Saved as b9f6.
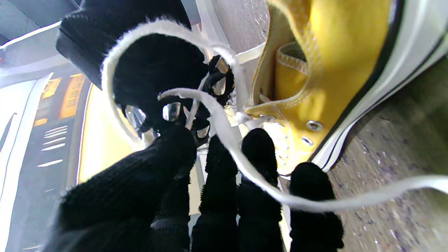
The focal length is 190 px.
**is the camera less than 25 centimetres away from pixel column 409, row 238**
yep

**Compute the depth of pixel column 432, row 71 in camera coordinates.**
8.0 centimetres

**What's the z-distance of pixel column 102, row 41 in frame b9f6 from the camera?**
10.6 centimetres

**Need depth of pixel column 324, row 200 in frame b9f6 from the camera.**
9.4 centimetres

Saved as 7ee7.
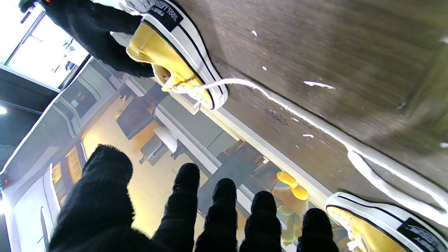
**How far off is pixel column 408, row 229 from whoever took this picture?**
18.1 centimetres

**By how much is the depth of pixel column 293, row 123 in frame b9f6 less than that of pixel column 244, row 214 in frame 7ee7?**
38.7 centimetres

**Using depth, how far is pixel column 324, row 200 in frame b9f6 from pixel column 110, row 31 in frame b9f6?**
14.6 centimetres

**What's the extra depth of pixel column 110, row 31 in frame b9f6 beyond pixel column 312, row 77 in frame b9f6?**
2.6 centimetres

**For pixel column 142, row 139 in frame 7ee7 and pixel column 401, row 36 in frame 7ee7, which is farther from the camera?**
pixel column 142, row 139 in frame 7ee7

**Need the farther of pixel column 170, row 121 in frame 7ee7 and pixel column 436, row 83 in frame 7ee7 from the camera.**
pixel column 170, row 121 in frame 7ee7

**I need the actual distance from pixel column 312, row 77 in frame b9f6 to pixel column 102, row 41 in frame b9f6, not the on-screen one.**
11.2 centimetres

